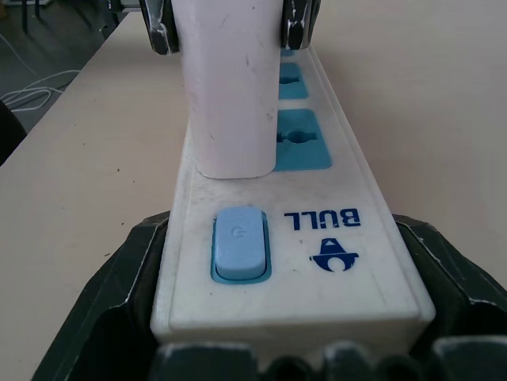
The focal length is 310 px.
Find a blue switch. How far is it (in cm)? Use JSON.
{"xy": [239, 242], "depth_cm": 7.0}
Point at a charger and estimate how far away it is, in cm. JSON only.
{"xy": [230, 88], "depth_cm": 7.6}
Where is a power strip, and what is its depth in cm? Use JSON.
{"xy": [341, 239], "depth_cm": 7.3}
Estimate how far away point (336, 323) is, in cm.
6.1
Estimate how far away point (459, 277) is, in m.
0.062
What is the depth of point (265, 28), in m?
0.069
